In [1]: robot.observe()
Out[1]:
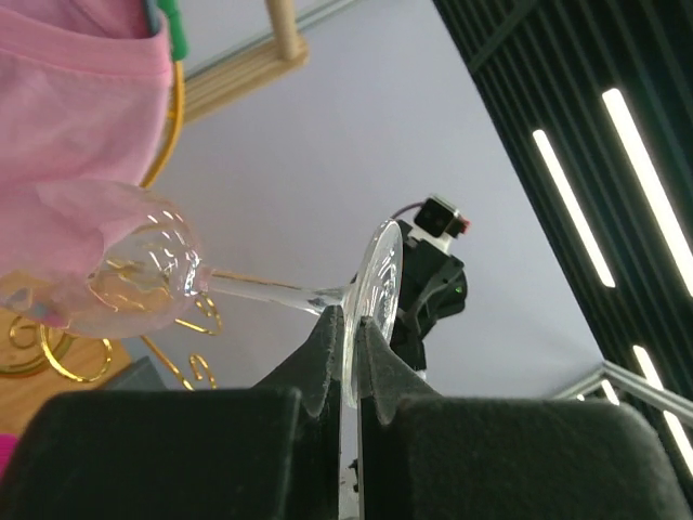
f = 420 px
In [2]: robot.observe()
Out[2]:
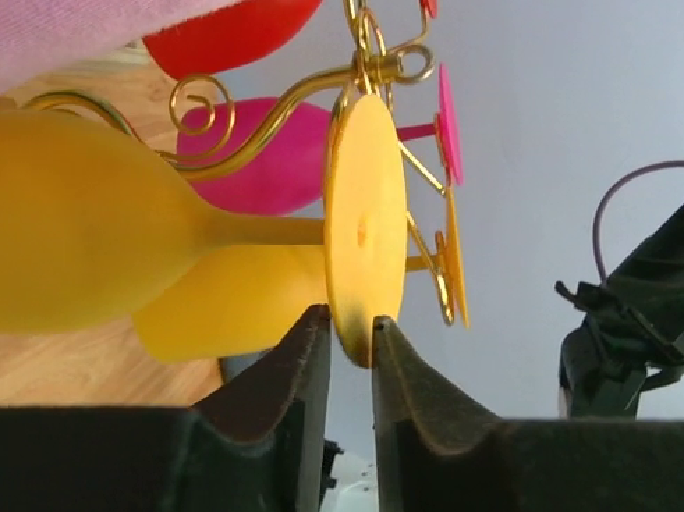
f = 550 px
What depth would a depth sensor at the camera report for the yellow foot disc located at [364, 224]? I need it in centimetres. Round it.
15 cm.
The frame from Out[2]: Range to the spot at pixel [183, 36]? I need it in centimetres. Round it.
31 cm.
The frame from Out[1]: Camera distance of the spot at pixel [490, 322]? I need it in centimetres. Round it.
96 cm.
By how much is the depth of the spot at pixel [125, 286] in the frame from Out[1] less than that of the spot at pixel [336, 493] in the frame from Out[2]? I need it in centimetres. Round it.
44 cm.
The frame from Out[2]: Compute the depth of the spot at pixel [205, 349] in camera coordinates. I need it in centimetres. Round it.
28 cm.
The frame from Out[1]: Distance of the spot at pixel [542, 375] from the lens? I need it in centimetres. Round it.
98 cm.
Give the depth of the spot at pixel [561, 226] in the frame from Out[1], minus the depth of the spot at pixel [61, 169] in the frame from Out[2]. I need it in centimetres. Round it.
274 cm.
